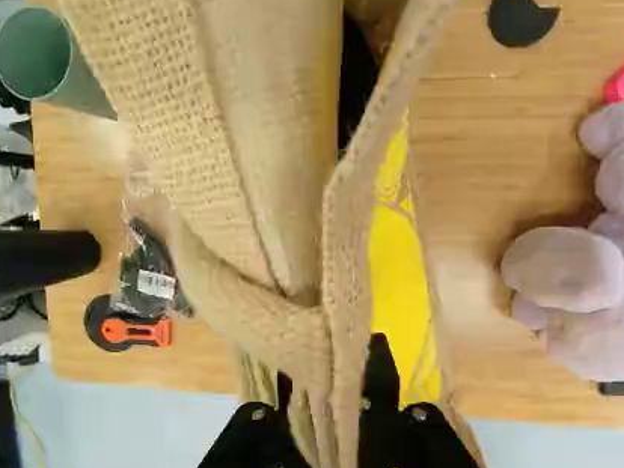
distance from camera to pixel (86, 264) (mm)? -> Around 550 mm.
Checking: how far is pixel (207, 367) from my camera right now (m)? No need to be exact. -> 0.55 m, roughly.
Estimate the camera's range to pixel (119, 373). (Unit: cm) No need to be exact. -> Close to 58 cm.
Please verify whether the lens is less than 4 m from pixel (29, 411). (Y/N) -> Y
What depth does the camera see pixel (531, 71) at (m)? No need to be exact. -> Around 0.44 m.
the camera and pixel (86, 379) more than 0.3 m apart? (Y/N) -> Y
